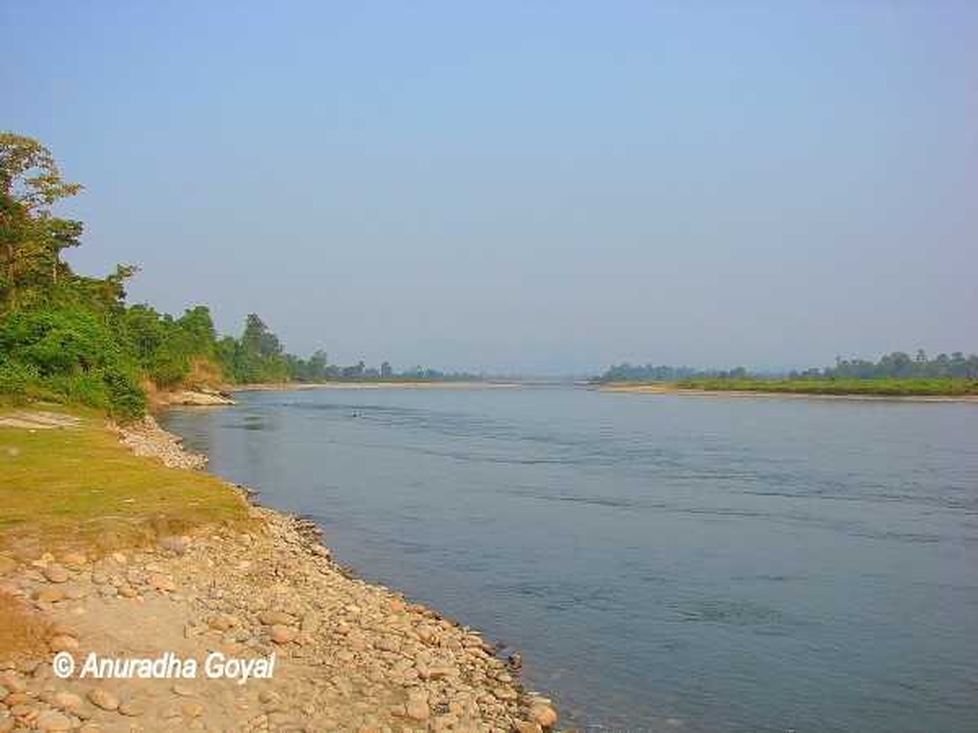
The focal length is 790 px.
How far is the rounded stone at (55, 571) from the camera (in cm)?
1045.3
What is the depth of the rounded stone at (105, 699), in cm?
785.5
